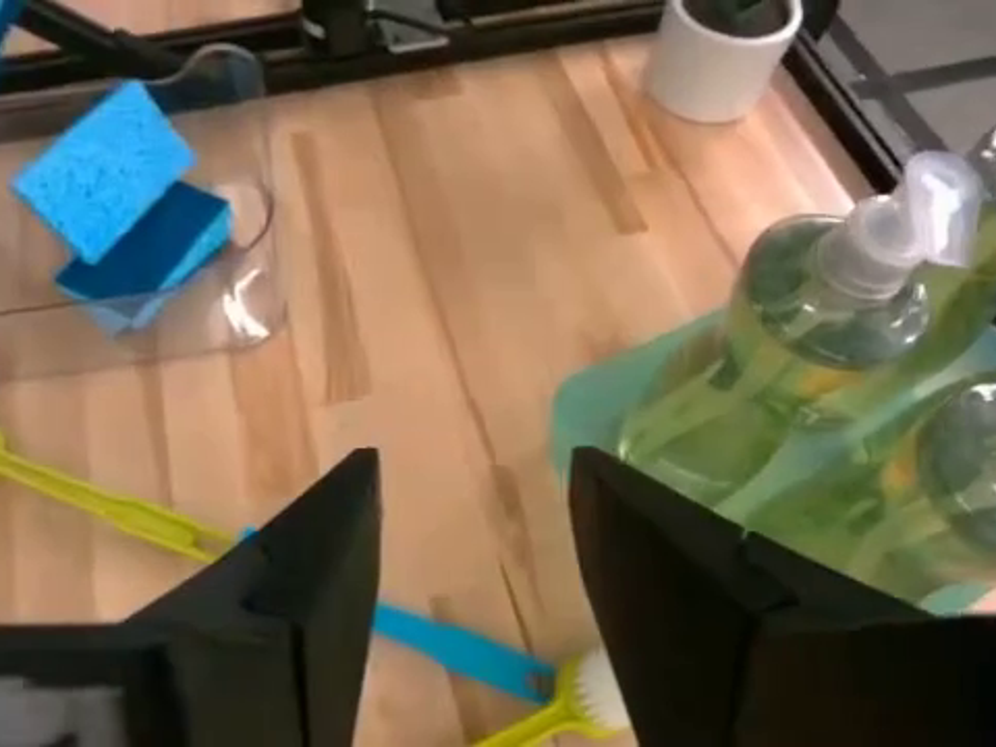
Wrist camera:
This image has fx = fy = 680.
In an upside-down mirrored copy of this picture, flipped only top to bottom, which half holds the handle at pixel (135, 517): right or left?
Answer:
left
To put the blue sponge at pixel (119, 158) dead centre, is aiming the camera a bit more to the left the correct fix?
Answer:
yes
